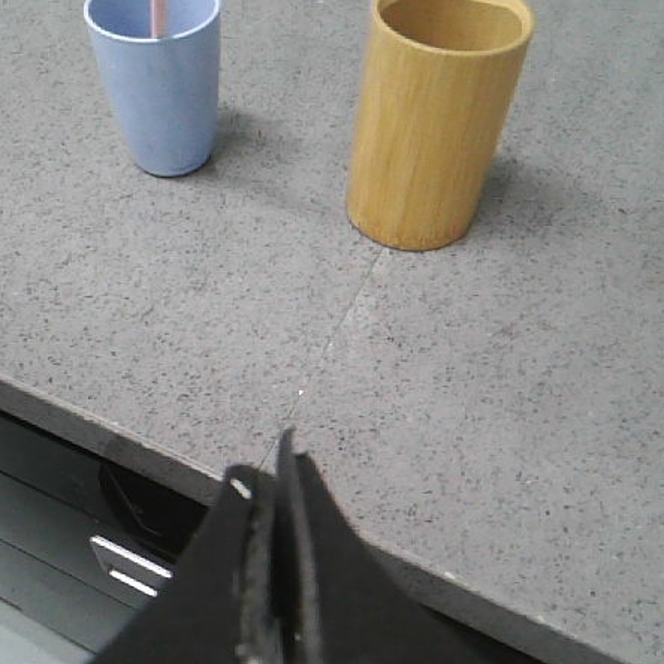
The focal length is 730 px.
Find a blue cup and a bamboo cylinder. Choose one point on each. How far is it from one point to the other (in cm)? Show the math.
Blue cup: pixel (162, 83), depth ≈ 42.3 cm
Bamboo cylinder: pixel (420, 147), depth ≈ 38.9 cm
Offset in the image plane ≈ 14.7 cm
Depth offset = 42.3 − 38.9 = 3.4 cm
Total distance = √(offset in the image plane² + depth offset²) = √(14.7² + 3.4²) = 15.1 cm
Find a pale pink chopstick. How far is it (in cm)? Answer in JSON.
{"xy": [154, 0], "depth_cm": 40.9}
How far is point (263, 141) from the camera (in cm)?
51.8
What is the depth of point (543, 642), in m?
0.32
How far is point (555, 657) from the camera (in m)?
0.32
